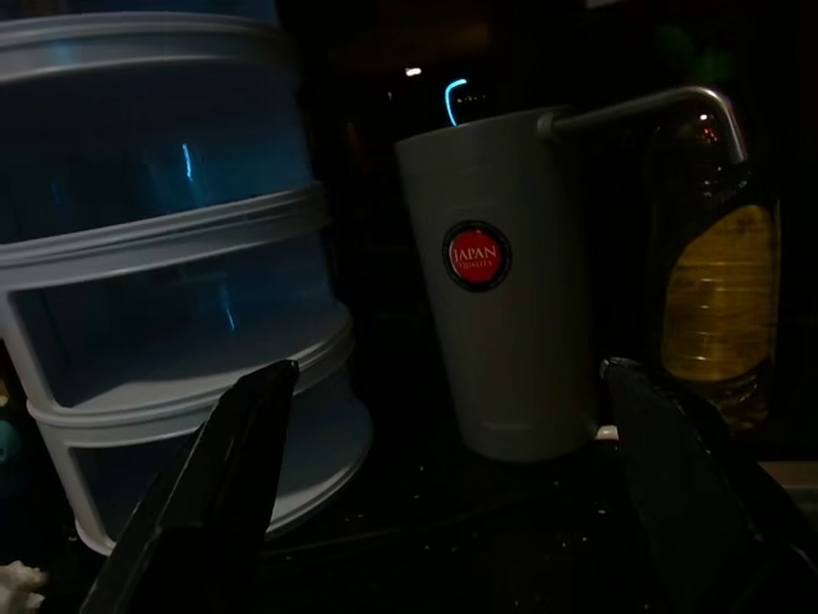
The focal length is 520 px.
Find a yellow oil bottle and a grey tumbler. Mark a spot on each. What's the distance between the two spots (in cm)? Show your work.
Yellow oil bottle: at (716, 299), depth ≈ 35.8 cm
Grey tumbler: at (505, 274), depth ≈ 32.2 cm
Offset in the image plane ≈ 15.5 cm
Depth offset = 35.8 - 32.2 = 3.6 cm
Total distance = sqrt(offset in the image plane^2 + depth offset^2) = sqrt(15.5^2 + 3.6^2) = 15.9 cm
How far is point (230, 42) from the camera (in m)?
0.281
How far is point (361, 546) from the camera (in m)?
0.317
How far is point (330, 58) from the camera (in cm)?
43.5
